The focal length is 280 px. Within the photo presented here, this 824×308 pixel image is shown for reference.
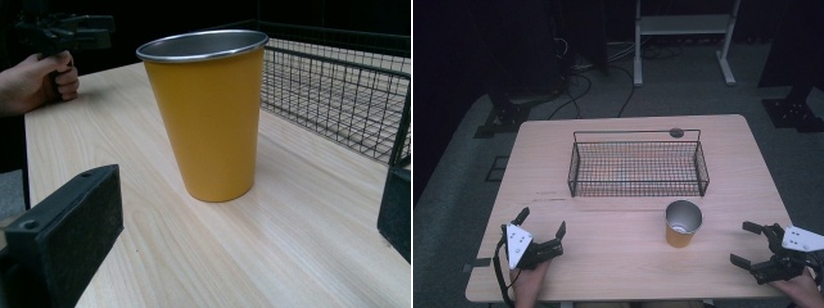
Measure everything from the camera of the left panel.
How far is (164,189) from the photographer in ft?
0.79

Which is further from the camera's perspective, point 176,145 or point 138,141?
point 138,141

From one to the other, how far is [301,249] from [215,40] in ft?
0.54

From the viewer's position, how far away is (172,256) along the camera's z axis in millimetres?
180

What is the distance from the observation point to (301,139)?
0.28m

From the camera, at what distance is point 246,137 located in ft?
0.62

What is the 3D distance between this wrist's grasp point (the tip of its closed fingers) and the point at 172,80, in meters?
0.08

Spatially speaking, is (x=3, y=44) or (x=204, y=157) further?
(x=3, y=44)

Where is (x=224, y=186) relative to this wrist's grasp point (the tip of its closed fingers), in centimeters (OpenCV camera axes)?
(-0.1, 1.8, 9.4)

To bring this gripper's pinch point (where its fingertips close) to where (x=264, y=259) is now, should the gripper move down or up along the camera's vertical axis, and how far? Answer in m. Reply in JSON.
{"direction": "down", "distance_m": 0.058}

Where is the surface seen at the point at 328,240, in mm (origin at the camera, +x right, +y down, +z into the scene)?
(78, 55, 172)

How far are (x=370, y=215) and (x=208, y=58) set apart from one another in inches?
5.90

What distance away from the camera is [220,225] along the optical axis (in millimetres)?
196

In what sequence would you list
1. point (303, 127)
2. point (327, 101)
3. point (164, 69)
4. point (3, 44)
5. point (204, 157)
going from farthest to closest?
point (3, 44), point (327, 101), point (303, 127), point (204, 157), point (164, 69)

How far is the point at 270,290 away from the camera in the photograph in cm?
15.1

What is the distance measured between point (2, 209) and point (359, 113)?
1.61 metres

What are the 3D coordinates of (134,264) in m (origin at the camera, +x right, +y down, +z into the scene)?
(-0.044, 0.070, 0.177)

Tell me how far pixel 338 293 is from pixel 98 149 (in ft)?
0.88

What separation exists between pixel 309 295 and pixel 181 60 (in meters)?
0.14

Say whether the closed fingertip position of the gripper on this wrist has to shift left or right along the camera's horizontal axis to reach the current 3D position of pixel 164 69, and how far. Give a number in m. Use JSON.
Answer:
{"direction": "left", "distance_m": 0.038}

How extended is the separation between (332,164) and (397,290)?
4.62 inches

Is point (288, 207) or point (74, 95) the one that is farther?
point (74, 95)

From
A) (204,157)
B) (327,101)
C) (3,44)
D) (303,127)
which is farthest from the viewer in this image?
(3,44)

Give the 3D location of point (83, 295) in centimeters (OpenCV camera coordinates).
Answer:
(-6.9, 8.2, 16.4)

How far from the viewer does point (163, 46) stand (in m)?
0.21

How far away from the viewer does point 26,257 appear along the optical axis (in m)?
0.06

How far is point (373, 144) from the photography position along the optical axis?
25.7 cm
